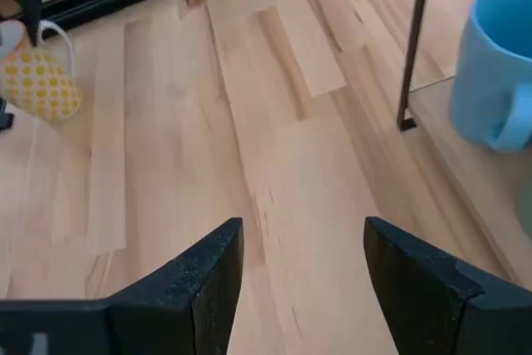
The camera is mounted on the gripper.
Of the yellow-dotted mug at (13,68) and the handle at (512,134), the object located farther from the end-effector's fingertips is the yellow-dotted mug.
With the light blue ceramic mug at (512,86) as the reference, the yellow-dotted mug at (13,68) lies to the left in the picture.
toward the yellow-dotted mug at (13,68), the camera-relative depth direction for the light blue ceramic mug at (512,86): farther
